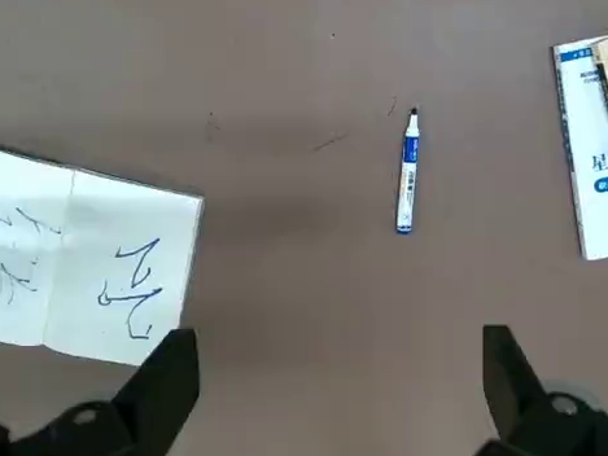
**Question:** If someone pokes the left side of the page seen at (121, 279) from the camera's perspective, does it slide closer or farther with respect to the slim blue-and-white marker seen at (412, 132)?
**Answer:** Closer

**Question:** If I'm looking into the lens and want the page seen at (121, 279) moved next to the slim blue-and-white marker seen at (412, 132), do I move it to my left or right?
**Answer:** Left

